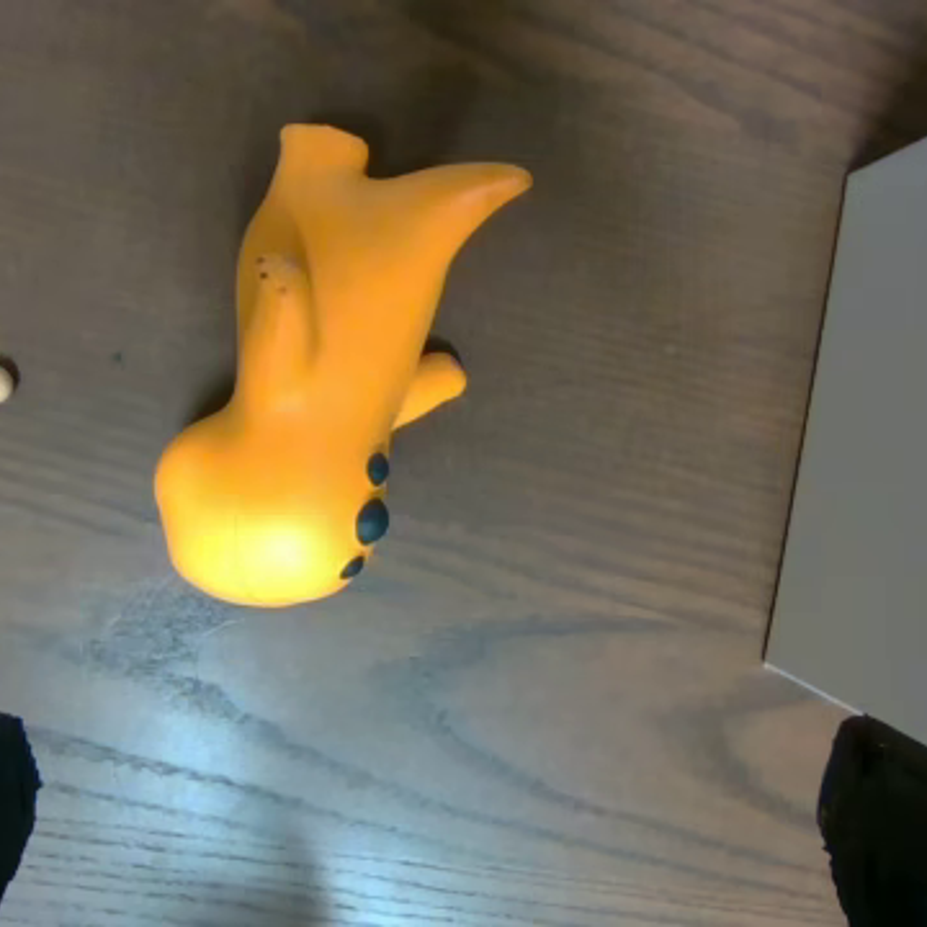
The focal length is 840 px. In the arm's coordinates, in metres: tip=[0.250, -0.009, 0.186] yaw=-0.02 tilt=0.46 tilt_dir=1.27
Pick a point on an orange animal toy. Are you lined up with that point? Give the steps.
Orange animal toy: pixel (274, 467)
Spot straight below the gripper: (342, 577)
Error right in the image ≈ -0.019 m
Error up in the image ≈ 0.032 m
Image right, in the arm's axes = (cos(yaw), sin(yaw)) = (cos(-0.02), sin(-0.02)) = (1.000, -0.020)
Image up, in the arm's axes = (-sin(yaw), cos(yaw)) = (0.020, 1.000)
Move = error right × image right + error up × image up = -0.019 × (1.000, -0.020) + 0.032 × (0.020, 1.000) = (-0.018, 0.032) m
Goal = tip + move = (0.250, -0.009) + (-0.018, 0.032) = (0.232, 0.023) m
Distance to move = √((-0.018)² + 0.032²) = 0.037 m
Lined up (within 0.02 m)? 0.037 ≥ 0.02, so no
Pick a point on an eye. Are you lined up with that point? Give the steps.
Eye: pixel (372, 516)
Spot straight below the gripper: (342, 577)
Error right in the image ≈ 0.009 m
Error up in the image ≈ 0.018 m
Image right, in the arm's axes = (cos(yaw), sin(yaw)) = (cos(-0.02), sin(-0.02)) = (1.000, -0.020)
Image up, in the arm's axes = (-sin(yaw), cos(yaw)) = (0.020, 1.000)
Move = error right × image right + error up × image up = 0.009 × (1.000, -0.020) + 0.018 × (0.020, 1.000) = (0.009, 0.018) m
Goal = tip + move = (0.250, -0.009) + (0.009, 0.018) = (0.259, 0.009) m
Distance to move = √(0.009² + 0.018²) = 0.02012 m
Lined up (within 0.02 m)? 0.02012 ≥ 0.02, so no
